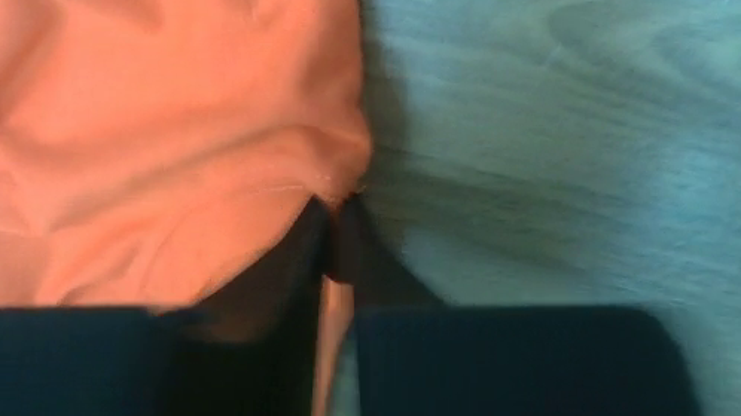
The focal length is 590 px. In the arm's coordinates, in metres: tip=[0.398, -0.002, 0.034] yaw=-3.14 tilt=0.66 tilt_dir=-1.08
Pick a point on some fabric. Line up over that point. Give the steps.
Fabric: at (121, 33)
Spot straight below the gripper: (356, 185)
Error right in the picture ≈ -0.068 m
Error up in the picture ≈ 0.041 m
Picture right, in the arm's axes = (cos(yaw), sin(yaw)) = (cos(-3.14), sin(-3.14)) = (-1.000, -0.002)
Picture up, in the arm's axes = (-sin(yaw), cos(yaw)) = (0.002, -1.000)
Move = error right * picture right + error up * picture up = -0.068 * (-1.000, -0.002) + 0.041 * (0.002, -1.000) = (0.068, -0.041) m
New position = tip + move = (0.398, -0.002) + (0.068, -0.041) = (0.466, -0.043) m
Length of the move = sqrt(0.068^2 + (-0.041)^2) = 0.079 m
Lined up before moving (within 0.02 m)? 0.079 >= 0.02, so no
